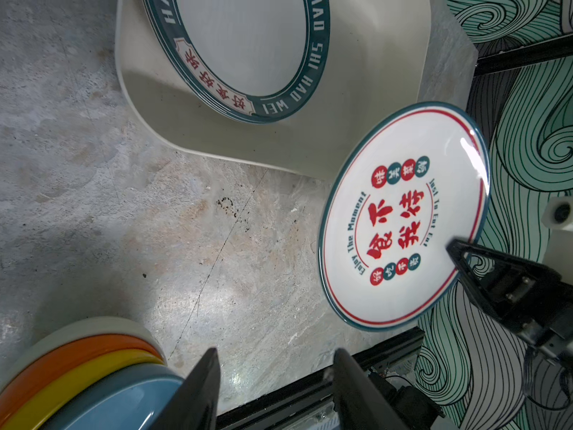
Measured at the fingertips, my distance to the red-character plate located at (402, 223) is eight inches.
